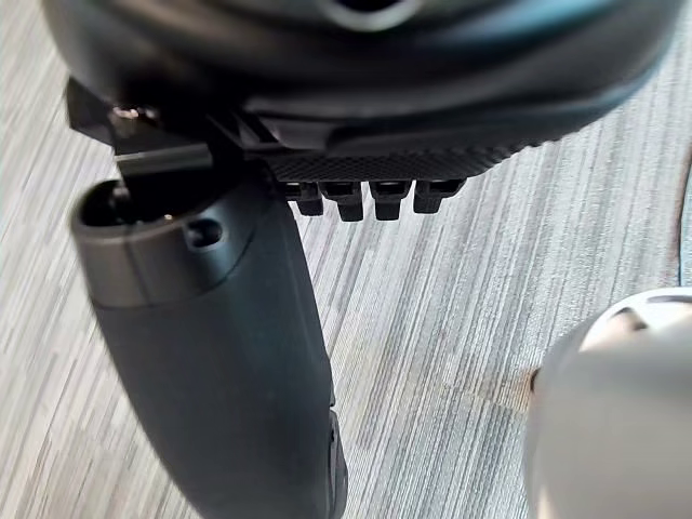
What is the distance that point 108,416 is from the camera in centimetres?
74.9

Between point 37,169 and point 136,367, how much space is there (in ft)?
4.719

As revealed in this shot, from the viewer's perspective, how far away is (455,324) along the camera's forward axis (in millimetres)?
562

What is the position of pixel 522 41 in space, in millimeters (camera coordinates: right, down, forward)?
(19, -25, 37)

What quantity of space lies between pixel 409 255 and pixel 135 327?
0.594 metres

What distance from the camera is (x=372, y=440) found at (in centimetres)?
57.5

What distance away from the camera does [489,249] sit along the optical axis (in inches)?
22.31

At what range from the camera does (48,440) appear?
0.825 meters

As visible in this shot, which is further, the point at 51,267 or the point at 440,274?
the point at 51,267

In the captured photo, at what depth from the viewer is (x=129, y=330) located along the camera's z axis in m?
0.043

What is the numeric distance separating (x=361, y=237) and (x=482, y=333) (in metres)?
0.291

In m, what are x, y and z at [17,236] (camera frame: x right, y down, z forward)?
(-1.046, -0.088, 0.996)

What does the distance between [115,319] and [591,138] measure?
0.690 m

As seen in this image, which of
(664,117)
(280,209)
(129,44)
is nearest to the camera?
(129,44)

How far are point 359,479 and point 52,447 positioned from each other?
0.823 metres

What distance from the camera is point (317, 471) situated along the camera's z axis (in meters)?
0.064

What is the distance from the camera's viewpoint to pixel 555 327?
0.505 meters

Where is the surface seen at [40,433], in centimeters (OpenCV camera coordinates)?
(-83.1, 44.8, 84.3)

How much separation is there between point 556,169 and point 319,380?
628 millimetres

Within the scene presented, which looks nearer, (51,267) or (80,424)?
(80,424)

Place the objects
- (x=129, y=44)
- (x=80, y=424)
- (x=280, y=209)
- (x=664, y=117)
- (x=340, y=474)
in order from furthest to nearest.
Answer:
1. (x=80, y=424)
2. (x=664, y=117)
3. (x=340, y=474)
4. (x=280, y=209)
5. (x=129, y=44)

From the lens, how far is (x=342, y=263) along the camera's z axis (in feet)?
2.209

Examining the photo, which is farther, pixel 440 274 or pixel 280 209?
pixel 440 274
